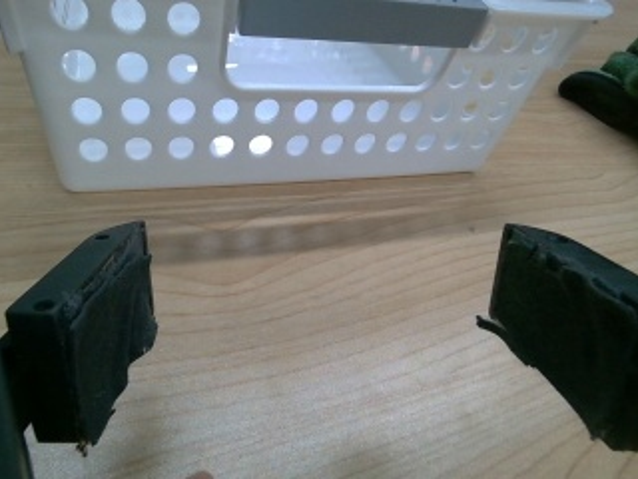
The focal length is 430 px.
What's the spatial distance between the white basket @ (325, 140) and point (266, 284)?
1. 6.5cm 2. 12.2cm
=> 1
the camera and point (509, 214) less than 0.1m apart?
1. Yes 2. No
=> 2
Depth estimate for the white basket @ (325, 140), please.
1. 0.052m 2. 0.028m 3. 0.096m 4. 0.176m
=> 4
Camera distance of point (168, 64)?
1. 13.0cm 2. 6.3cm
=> 1
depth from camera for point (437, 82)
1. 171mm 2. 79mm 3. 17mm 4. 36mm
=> 1
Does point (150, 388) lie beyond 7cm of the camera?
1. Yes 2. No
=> 1
